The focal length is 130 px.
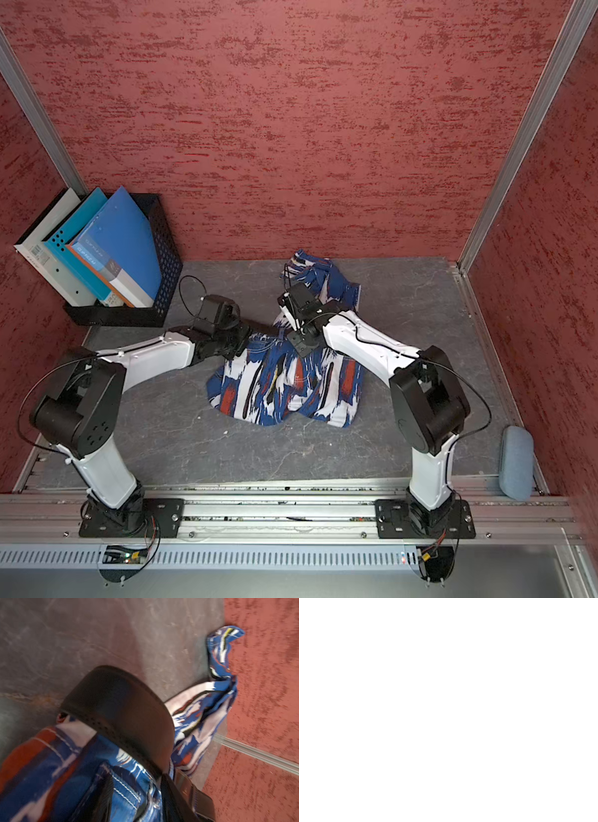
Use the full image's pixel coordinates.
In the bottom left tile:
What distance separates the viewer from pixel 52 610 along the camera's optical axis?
8.1 centimetres

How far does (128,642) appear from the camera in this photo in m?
0.13

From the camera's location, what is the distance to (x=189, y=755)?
274mm

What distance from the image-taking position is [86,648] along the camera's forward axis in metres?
0.10

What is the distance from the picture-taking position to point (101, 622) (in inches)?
4.21

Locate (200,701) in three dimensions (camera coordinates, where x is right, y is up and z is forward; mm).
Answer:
(106, 18, 278)

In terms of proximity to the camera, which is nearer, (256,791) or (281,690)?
(281,690)

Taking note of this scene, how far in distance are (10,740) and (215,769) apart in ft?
2.65

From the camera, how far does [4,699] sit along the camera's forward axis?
73 mm

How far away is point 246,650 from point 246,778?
565 mm

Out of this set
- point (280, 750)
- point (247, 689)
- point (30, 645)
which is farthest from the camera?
point (280, 750)

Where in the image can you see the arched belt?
(123, 706)

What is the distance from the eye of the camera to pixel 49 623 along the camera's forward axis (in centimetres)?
8.1

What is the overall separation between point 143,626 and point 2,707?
14.3 centimetres

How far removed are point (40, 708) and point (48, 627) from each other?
5.5 centimetres

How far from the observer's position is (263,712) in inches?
18.56

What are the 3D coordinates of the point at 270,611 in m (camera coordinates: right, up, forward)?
(0.236, 0.180, 0.272)

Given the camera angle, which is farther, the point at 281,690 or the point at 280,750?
the point at 280,750
